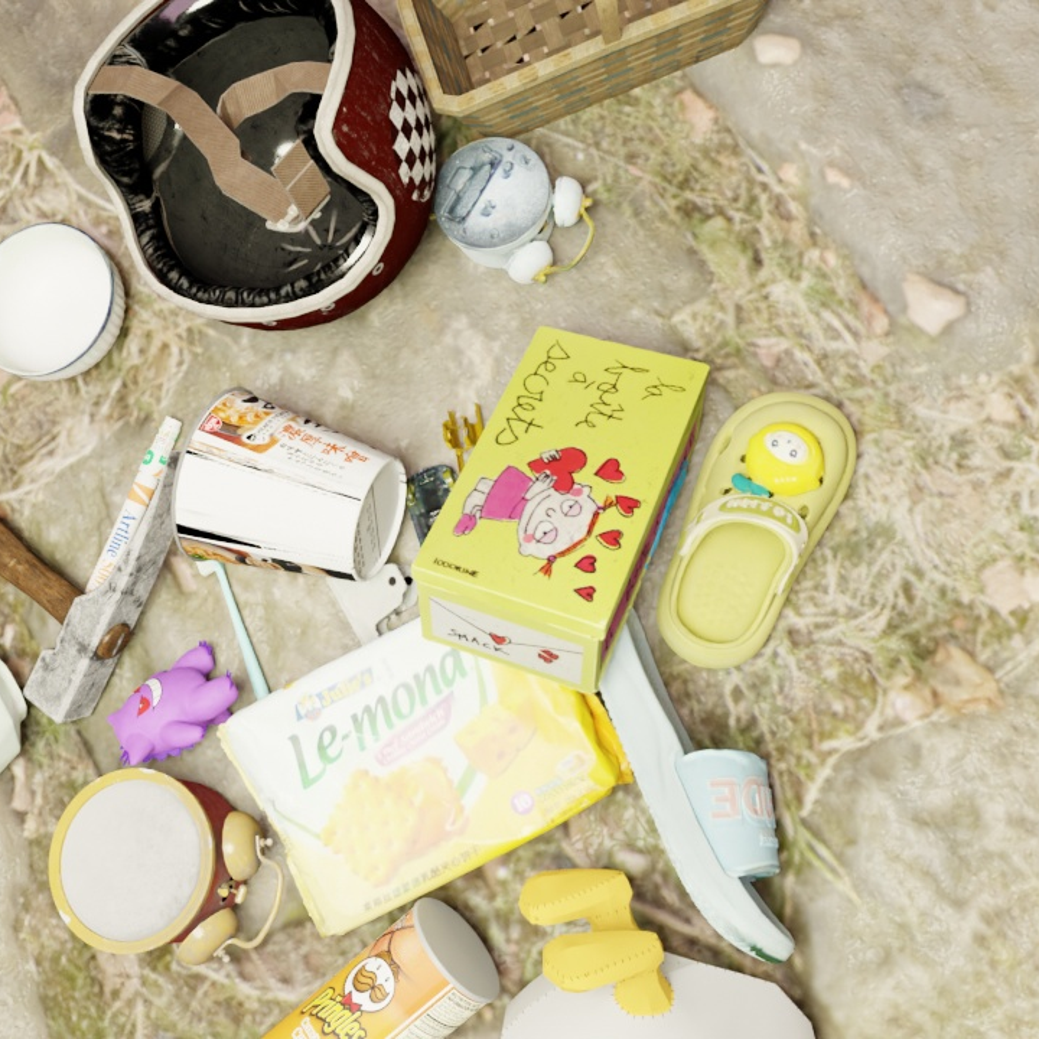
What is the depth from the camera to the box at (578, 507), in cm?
82.4
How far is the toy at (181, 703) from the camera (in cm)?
91.8
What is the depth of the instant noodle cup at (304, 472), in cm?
89.1
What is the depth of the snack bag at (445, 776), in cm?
86.5
